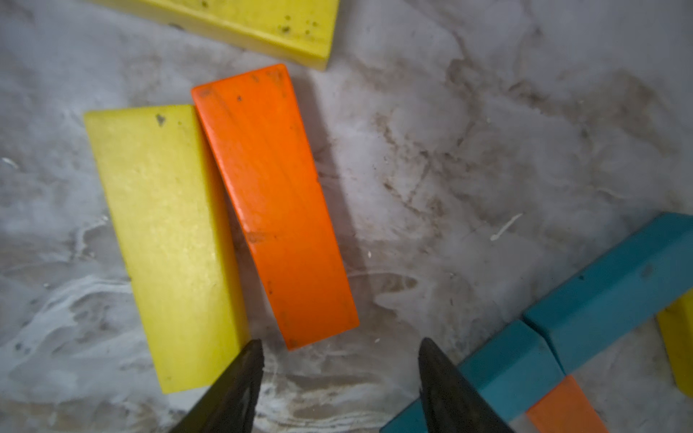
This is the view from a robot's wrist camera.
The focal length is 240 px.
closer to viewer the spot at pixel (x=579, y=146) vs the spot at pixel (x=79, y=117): The spot at pixel (x=79, y=117)
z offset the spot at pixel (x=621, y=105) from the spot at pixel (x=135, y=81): 2.9 cm
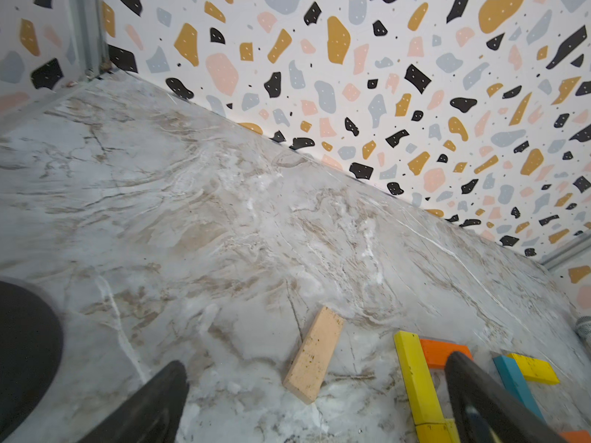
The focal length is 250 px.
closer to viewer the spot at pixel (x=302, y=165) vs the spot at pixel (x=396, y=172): The spot at pixel (x=302, y=165)
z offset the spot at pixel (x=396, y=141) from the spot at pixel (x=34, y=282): 31.5 cm
